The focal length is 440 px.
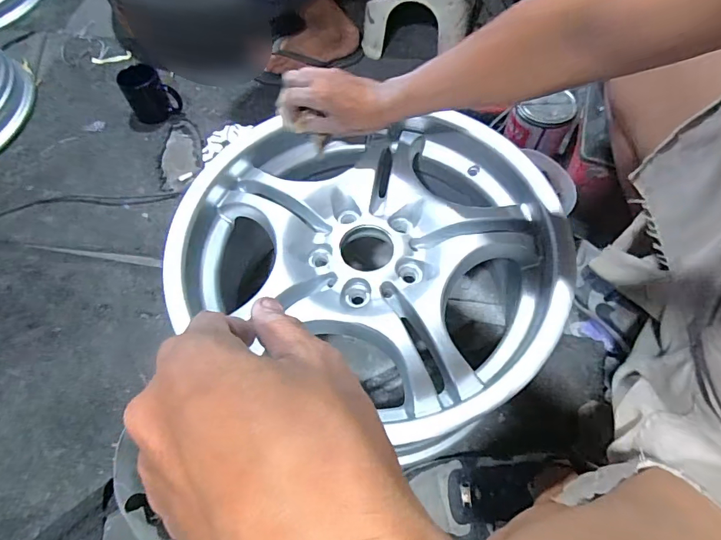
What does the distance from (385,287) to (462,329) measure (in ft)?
0.757

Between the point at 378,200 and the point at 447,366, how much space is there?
9.76 inches

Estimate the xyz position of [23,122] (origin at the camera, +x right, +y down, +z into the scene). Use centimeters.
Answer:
(-71.0, -31.2, 92.7)

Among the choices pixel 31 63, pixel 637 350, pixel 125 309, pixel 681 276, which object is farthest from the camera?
pixel 31 63

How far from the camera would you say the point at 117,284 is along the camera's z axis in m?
0.735

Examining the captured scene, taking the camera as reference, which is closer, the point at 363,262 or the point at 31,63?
the point at 363,262

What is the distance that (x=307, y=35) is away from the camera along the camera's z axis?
0.931m

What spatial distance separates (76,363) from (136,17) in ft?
2.231

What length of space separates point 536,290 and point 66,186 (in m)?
0.858

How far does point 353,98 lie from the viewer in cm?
53.3

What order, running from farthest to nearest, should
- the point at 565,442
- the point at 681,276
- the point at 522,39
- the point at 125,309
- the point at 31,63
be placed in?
the point at 31,63, the point at 125,309, the point at 565,442, the point at 681,276, the point at 522,39

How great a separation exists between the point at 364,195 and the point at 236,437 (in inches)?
19.14

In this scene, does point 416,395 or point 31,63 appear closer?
point 416,395

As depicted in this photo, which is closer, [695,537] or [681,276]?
[695,537]

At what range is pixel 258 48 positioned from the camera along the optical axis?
3.146 feet

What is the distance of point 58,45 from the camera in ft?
3.397

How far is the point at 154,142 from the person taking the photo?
894mm

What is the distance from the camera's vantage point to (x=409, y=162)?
59.7 cm

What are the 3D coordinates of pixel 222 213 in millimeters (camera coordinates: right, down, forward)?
(-182, -74, 581)

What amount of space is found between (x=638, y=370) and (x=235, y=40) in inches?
37.12

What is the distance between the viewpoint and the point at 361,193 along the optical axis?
57.9 centimetres

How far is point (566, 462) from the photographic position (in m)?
0.521

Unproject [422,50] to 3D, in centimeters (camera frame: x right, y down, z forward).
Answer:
(14.0, -50.1, 100.1)
